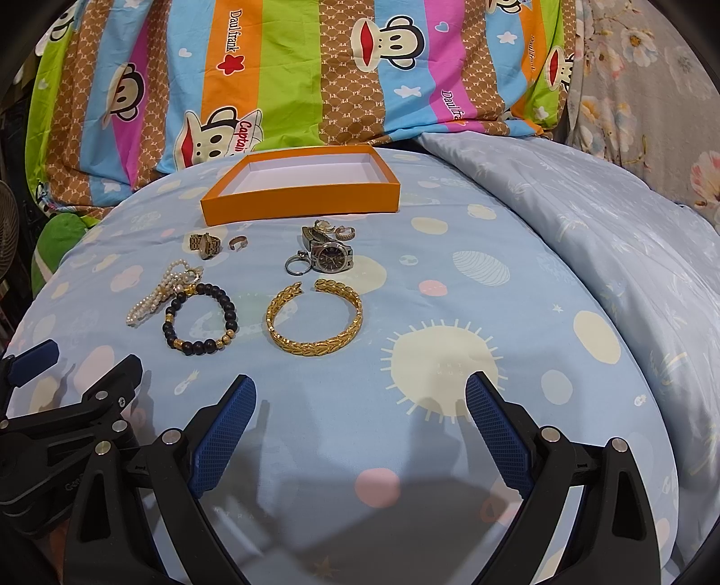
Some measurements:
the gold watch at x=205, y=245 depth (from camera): 8.5 in
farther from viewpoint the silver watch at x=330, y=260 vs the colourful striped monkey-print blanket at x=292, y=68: The colourful striped monkey-print blanket
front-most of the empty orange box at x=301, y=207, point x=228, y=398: Point x=228, y=398
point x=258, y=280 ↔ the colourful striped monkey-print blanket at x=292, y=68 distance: 23.6 in
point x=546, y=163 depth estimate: 16.5 in
